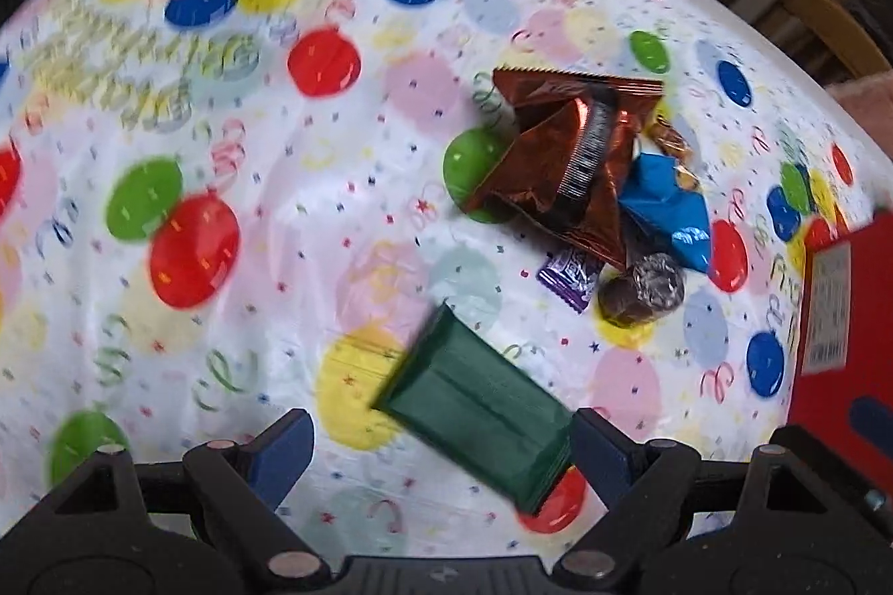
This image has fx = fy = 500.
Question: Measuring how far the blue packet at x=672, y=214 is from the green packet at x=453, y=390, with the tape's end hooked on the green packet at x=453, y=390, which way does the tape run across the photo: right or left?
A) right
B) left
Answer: A

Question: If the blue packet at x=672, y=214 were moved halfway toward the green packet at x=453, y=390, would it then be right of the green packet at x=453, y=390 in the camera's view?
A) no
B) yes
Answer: B

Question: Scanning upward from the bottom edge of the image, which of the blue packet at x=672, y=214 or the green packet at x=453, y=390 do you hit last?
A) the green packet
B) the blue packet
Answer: B

